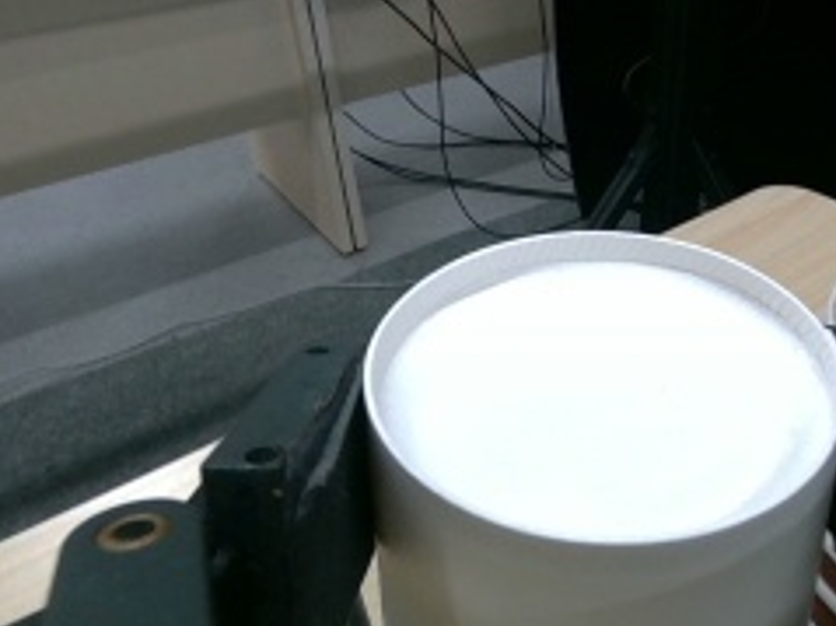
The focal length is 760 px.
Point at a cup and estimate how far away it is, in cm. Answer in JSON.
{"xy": [610, 379], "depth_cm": 9.0}
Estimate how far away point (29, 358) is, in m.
1.420
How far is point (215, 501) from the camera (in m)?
0.070
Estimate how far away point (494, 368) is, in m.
0.092
